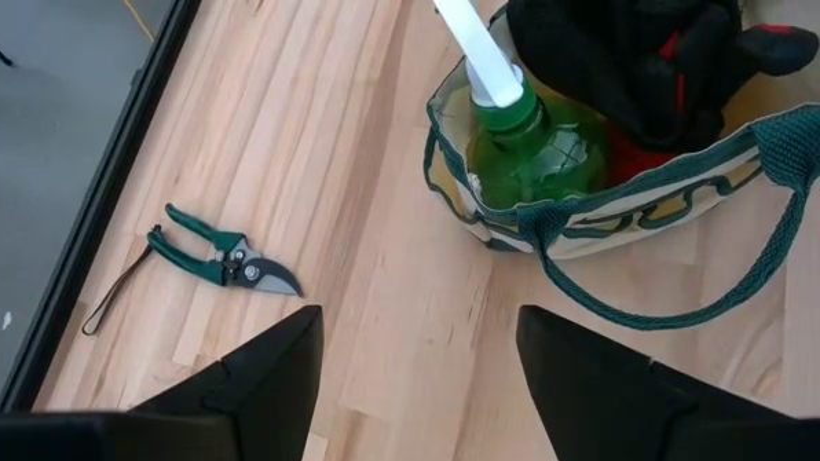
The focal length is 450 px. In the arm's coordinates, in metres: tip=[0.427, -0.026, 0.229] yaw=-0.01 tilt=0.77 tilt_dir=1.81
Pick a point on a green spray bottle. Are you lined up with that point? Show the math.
Green spray bottle: pixel (531, 143)
Going straight down, the gripper lands at: (476, 397)
Offset right in the image ≈ 0.047 m
Offset up in the image ≈ 0.123 m
Image right, in the arm's axes = (cos(yaw), sin(yaw)) = (cos(-0.01), sin(-0.01)) = (1.000, -0.010)
Image up, in the arm's axes = (-sin(yaw), cos(yaw)) = (0.010, 1.000)
Move = offset right * image right + offset up * image up = 0.047 * (1.000, -0.010) + 0.123 * (0.010, 1.000) = (0.048, 0.123) m
Target = tip + move = (0.427, -0.026) + (0.048, 0.123) = (0.475, 0.097) m
Length of the move = sqrt(0.048^2 + 0.123^2) = 0.132 m
Lined up (within 0.02 m)? 0.132 >= 0.02, so no
